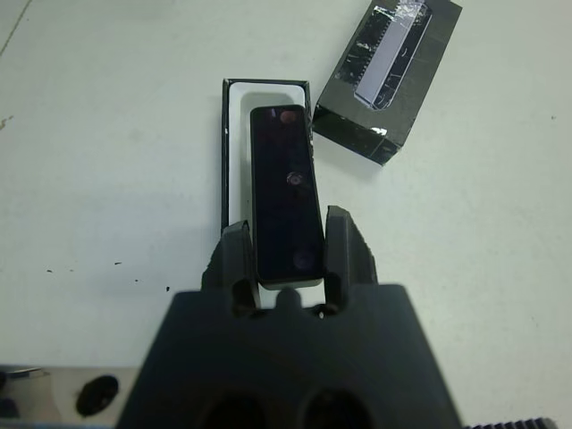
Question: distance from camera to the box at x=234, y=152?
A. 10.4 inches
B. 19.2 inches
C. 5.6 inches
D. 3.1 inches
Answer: C

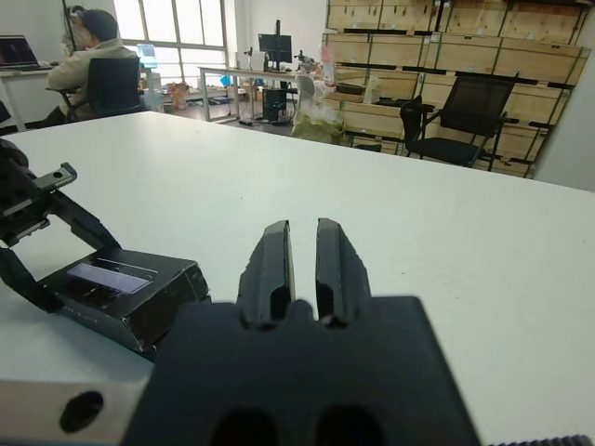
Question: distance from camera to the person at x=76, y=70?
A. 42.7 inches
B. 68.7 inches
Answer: B

